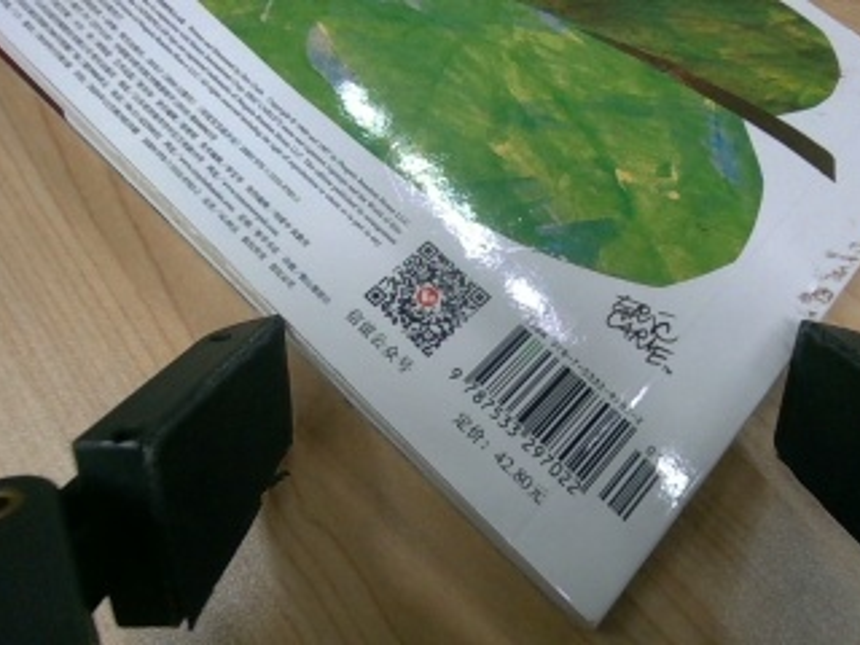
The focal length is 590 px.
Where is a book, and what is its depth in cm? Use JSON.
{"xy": [544, 197], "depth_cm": 9.8}
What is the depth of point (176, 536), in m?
0.060
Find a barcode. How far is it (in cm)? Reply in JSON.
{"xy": [565, 415], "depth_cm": 8.6}
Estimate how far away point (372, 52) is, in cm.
10.7
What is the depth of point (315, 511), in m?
0.095
